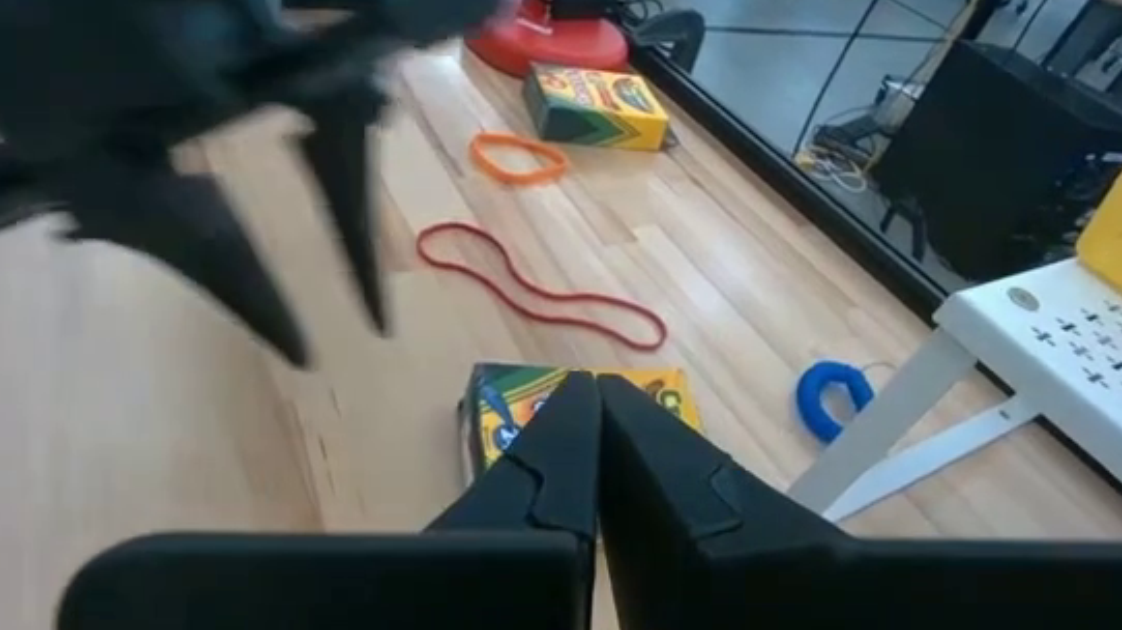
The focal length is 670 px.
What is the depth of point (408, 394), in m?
0.296
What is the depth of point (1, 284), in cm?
28.8
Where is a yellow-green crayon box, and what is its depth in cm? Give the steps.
Pixel: (595, 106)
Edge pixels: (527, 101), (665, 115)
Apparent size = √((665 − 527)² + (115 − 101)²) = 139 px
Real size ≈ 10.5 cm
Depth = focal length × real size ÷ apparent size = 670 × 10.5 ÷ 139 = 50.6 cm
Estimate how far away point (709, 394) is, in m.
0.338
